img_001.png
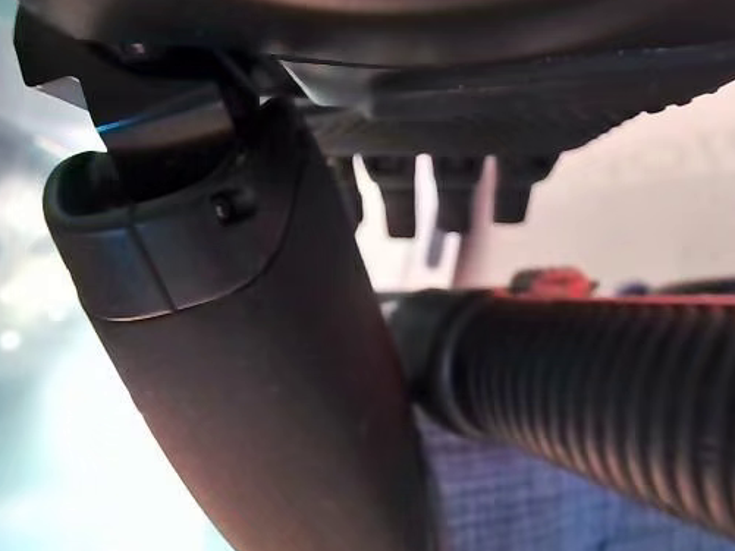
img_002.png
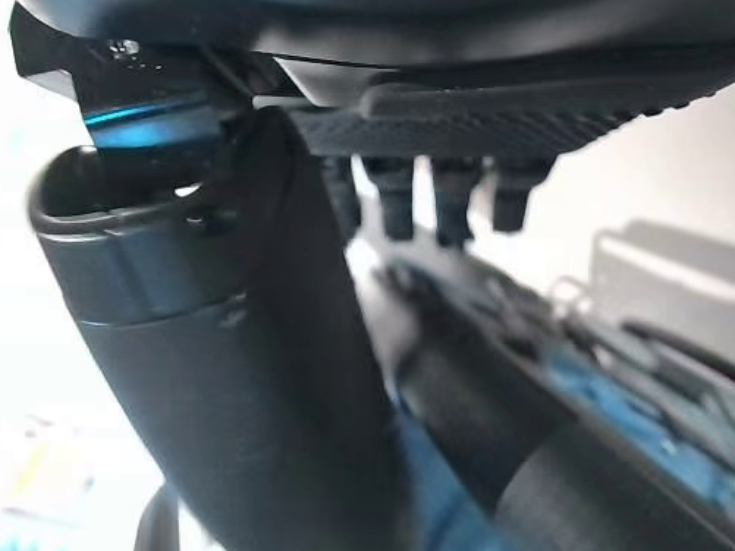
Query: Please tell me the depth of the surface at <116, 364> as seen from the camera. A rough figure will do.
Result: About 7cm.
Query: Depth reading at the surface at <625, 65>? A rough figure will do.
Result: About 6cm.
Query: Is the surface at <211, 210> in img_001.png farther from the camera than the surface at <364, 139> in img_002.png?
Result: No.
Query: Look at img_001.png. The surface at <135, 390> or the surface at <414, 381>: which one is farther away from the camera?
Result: The surface at <414, 381>.
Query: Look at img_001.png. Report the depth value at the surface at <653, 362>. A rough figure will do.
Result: About 8cm.
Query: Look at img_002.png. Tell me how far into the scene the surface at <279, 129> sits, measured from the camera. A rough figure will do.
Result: About 7cm.
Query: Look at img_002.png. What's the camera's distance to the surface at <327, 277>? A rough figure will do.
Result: About 8cm.
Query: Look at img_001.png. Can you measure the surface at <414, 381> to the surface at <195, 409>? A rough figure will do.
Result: About 5cm.
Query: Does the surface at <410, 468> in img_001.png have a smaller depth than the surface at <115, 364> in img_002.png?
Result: No.
